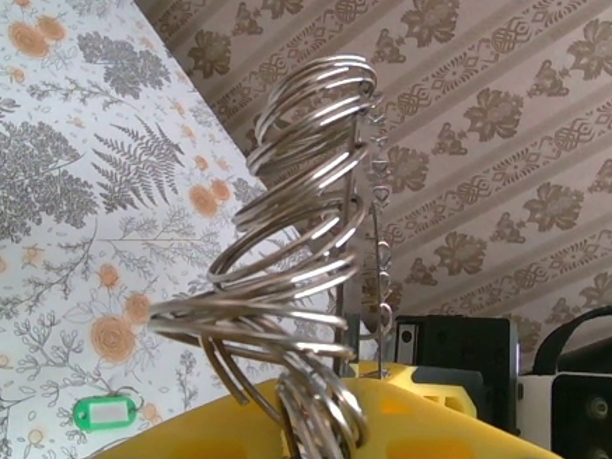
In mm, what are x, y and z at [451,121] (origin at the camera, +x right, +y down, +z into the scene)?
(185, -138, 685)

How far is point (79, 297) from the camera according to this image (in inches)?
17.28

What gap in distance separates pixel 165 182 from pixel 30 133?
0.486 feet

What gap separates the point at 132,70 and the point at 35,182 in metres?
0.229

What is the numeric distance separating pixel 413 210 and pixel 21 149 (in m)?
0.484

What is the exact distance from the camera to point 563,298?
0.727 meters

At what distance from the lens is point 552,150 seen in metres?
0.661

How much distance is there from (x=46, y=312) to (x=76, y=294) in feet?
0.104

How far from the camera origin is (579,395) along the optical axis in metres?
0.206

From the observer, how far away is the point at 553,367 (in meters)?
0.290

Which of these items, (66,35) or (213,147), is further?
(213,147)

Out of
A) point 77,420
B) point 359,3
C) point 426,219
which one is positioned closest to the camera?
point 77,420

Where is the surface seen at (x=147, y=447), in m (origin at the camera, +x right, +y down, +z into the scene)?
(-0.020, 0.028, 0.070)

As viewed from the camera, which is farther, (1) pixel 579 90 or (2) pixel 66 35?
(1) pixel 579 90

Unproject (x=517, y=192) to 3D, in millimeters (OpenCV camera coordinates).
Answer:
(270, -48, 693)

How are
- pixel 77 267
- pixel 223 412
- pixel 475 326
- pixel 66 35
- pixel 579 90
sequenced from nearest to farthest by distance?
pixel 223 412
pixel 475 326
pixel 77 267
pixel 66 35
pixel 579 90

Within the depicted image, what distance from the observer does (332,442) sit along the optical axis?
0.228ft

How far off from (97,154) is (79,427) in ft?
0.842

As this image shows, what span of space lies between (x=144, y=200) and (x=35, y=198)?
11.6 centimetres

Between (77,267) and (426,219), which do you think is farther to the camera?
(426,219)

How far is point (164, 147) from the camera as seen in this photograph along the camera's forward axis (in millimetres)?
612

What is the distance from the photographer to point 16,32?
20.30 inches

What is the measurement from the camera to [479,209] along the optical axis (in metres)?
0.717
